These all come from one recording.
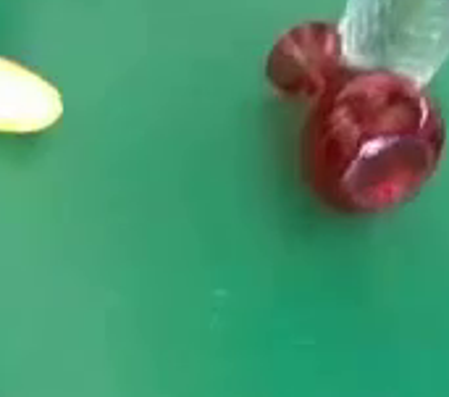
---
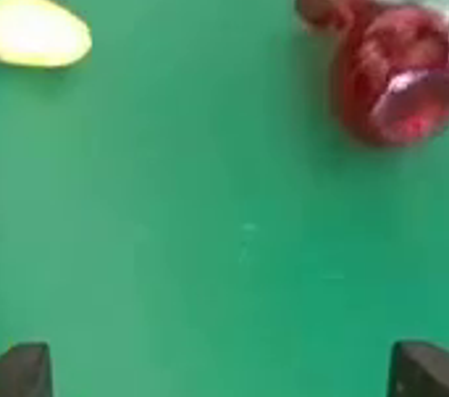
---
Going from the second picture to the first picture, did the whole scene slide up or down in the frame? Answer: down
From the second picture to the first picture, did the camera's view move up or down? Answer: up
